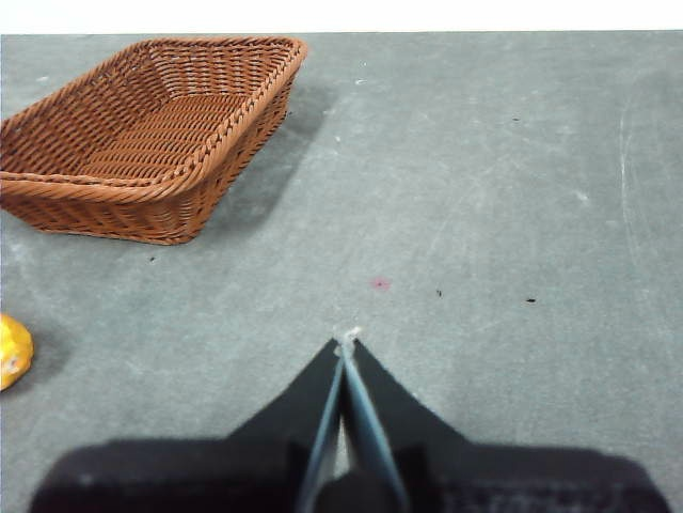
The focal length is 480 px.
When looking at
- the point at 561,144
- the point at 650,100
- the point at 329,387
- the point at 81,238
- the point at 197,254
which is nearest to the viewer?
the point at 329,387

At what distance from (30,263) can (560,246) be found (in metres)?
0.359

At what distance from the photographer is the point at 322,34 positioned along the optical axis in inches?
27.65

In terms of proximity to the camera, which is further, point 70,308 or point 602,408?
point 70,308

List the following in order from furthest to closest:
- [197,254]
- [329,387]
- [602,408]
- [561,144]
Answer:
[561,144], [197,254], [602,408], [329,387]

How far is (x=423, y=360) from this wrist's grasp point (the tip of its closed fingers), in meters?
0.129

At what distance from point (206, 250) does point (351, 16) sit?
1.654 ft

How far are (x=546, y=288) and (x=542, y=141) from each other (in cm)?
18.6

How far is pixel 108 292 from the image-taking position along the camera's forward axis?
0.307 m

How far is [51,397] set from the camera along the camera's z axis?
0.817ft

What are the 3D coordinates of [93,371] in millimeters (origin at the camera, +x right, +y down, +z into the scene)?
(-138, 63, 260)

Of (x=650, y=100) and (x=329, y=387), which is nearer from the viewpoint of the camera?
(x=329, y=387)

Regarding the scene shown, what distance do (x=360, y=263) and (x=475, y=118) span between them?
0.234 metres

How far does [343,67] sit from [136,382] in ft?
1.512

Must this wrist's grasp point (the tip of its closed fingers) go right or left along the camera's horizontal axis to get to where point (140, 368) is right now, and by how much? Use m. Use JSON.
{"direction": "left", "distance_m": 0.112}

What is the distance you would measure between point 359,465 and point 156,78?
510mm

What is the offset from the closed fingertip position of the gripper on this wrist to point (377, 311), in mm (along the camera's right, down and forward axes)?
(16, 7, 147)

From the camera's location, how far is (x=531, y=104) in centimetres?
48.0

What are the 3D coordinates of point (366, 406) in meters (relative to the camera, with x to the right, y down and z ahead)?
(0.003, 0.029, 0.091)

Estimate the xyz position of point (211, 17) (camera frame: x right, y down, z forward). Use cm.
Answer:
(-20.9, -35.9, 73.2)

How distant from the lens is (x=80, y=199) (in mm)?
288

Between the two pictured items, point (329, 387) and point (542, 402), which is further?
point (542, 402)

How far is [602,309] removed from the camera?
0.894 feet

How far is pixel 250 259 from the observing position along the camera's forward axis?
32.3 cm

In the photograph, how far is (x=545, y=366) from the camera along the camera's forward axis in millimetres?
246

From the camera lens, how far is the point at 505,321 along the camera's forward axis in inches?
10.62

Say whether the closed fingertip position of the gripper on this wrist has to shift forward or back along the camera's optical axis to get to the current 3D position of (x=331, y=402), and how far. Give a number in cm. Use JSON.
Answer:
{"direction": "back", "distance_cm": 4.1}
